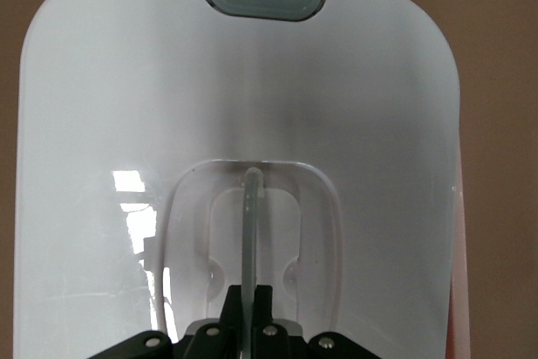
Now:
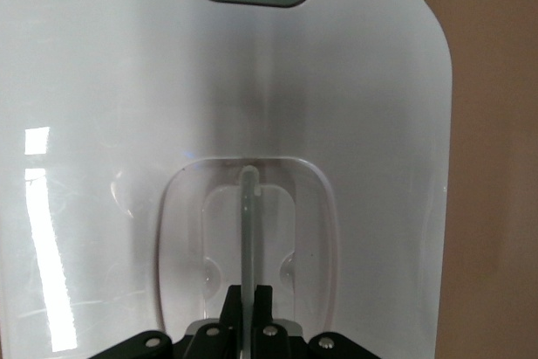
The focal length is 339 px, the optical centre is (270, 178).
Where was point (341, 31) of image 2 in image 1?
[347, 42]
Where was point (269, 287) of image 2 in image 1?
on the gripper
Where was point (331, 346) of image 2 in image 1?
on the gripper
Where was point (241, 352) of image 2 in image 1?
on the gripper
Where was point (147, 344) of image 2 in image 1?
on the gripper
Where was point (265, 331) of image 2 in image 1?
on the gripper
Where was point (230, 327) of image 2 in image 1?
on the gripper
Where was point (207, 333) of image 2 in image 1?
on the gripper
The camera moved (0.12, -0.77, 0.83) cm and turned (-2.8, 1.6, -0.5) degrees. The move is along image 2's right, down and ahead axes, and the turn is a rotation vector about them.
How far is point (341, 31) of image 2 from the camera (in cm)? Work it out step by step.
Match in image 1: (347, 42)
Lens distortion: small
Corrected for the turn = (347, 42) rotated by (2.8, -1.6, 0.5) degrees = (340, 24)
Shift in y = 24 - 31 = -7 px, too small to triangulate
Depth ≈ 18.7 cm
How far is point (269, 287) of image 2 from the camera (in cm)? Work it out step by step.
Match in image 1: it moves with the camera, so can't triangulate
Depth ≈ 15.8 cm
